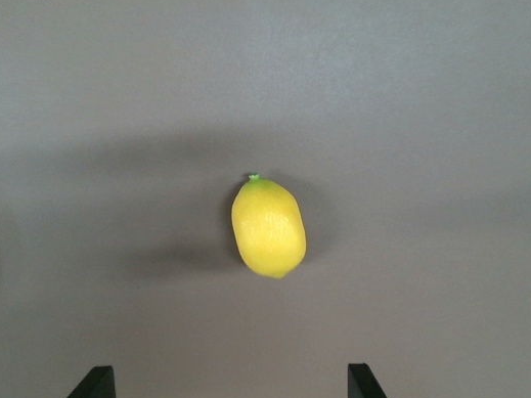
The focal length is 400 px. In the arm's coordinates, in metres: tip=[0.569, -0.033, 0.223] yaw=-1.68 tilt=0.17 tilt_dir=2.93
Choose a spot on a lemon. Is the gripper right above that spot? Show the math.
Lemon: at (266, 216)
Going straight down, the gripper lands at: (246, 241)
Offset right in the picture ≈ 0.017 m
Offset up in the picture ≈ 0.020 m
Picture right, in the arm's axes = (cos(yaw), sin(yaw)) = (cos(-1.68), sin(-1.68)) = (-0.109, -0.994)
Picture up, in the arm's axes = (-sin(yaw), cos(yaw)) = (0.994, -0.109)
Move = offset right × picture right + offset up × picture up = 0.017 × (-0.109, -0.994) + 0.020 × (0.994, -0.109) = (0.018, -0.019) m
New position = tip + move = (0.569, -0.033) + (0.018, -0.019) = (0.587, -0.052) m
Length of the move = √(0.018² + (-0.019)²) = 0.026 m
Lined up (within 0.02 m)? 0.026 ≥ 0.02, so no
